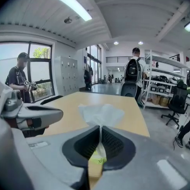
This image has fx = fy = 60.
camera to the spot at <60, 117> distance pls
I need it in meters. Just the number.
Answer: 0.12
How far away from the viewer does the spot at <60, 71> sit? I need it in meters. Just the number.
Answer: 1.69
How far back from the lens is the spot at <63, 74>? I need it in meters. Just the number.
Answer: 1.79
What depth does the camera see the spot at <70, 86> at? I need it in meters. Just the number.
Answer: 2.14
